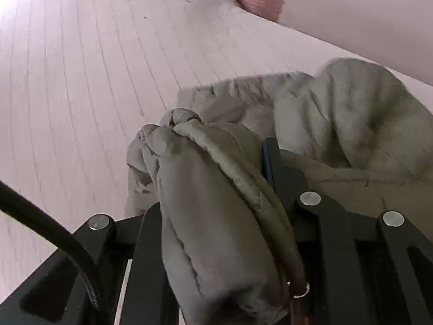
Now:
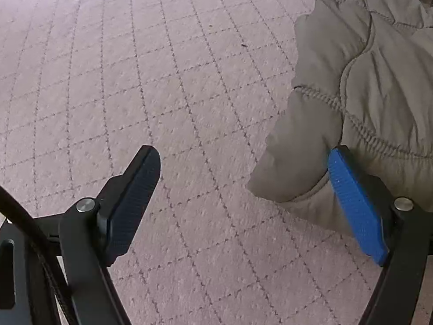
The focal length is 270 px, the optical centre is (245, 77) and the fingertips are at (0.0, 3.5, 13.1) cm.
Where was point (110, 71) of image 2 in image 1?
[57, 134]
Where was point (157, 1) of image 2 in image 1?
[82, 71]
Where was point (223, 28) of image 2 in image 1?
[128, 97]
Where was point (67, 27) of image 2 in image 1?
[22, 94]
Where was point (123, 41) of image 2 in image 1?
[63, 107]
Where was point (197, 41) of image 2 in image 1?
[110, 108]
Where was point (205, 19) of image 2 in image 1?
[115, 88]
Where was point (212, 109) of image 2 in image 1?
[122, 163]
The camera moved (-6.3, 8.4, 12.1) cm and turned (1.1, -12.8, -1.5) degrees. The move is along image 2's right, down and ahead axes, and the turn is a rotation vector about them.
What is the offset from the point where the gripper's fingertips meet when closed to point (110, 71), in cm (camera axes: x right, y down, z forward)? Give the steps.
Match in image 1: (57, 134)
Lens distortion: too large to triangulate
Estimated depth: about 22.6 cm
Right of the camera: about -12.3 cm
Down from the camera: about -0.5 cm
Offset = (right, down, depth) - fingertips = (-12.3, -0.5, 22.6) - (0.0, 3.5, 13.1) = (-12.3, -4.0, 9.5) cm
Is that point where the fingertips would close? no
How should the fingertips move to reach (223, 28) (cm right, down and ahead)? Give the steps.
Match in image 1: (128, 97)
Lens distortion: small
Corrected for the turn = (128, 97) rotated by (-1.1, 12.8, 1.5) degrees = (194, 99)
Shift in y = 99 - 28 = 71 px
Pixels from centre = 99 - 77 = 22 px
Depth = (focal length * move down - pixels from centre * move ahead) / shift = (270 * 8.4 - 22 * 12.1) / 71 = (2268 - 266.2) / 71 = 2001.8 / 71 = 28.2 cm
Right of the camera = (x - centre x) * depth / focal length = (223 - 245) * 28.2 / 270 = -2.3 cm
Down from the camera = (y - centre y) * depth / focal length = (28 - 77) * 28.2 / 270 = -5.1 cm
Offset = (right, down, depth) - fingertips = (-2.3, -5.1, 28.2) - (0.0, 3.5, 13.1) = (-2.3, -8.6, 15.1) cm
Is that point where the fingertips would close? no
